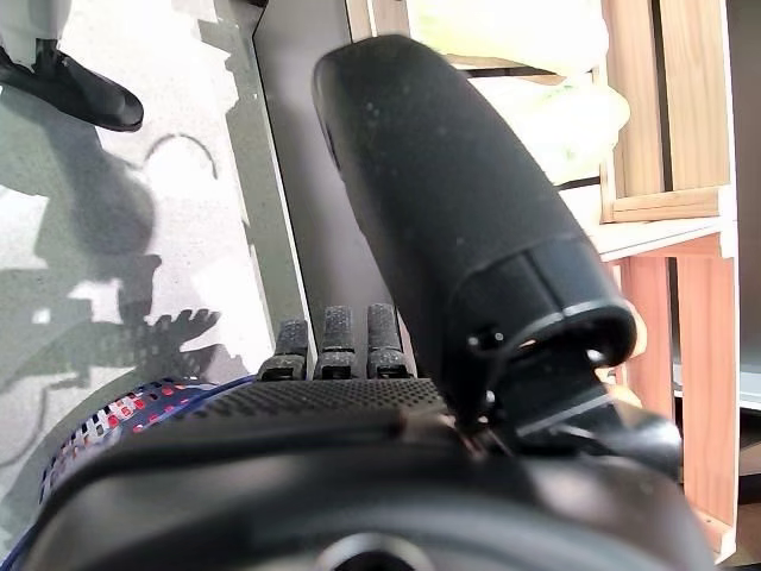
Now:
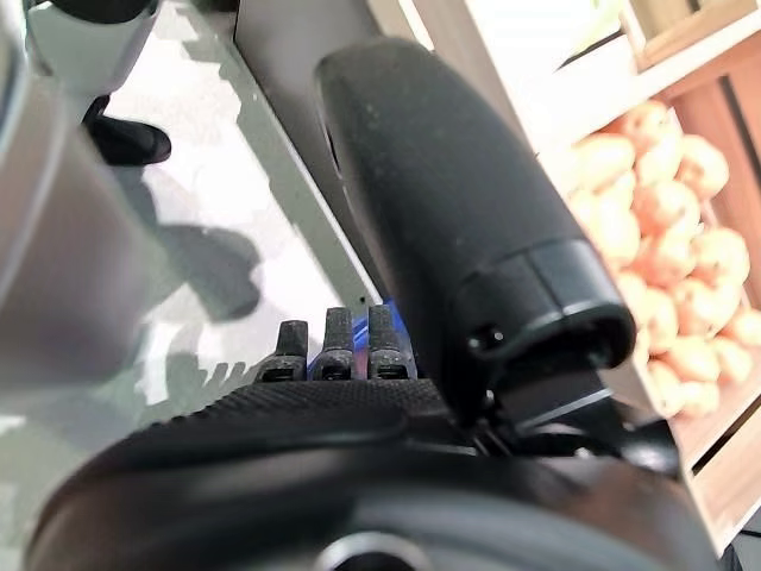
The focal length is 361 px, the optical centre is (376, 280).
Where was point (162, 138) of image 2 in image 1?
[134, 105]
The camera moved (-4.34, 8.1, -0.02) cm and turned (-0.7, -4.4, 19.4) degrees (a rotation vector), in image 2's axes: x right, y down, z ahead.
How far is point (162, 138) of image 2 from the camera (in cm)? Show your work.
In image 1: (134, 105)
Lens distortion: small
With the camera's turn undone = (134, 105) rotated by (0.7, 4.4, -19.4) degrees = (129, 191)
Parallax in y = 191 - 138 = 53 px
Pixels from centre = 191 - 280 = -89 px
Depth = (focal length * move down - pixels from centre * move ahead) / parallax = (361 * 8.1 - (-89) * (-0.02)) / 53 = (2924.1 - 1.78) / 53 = 2922.32 / 53 = 55.1 cm
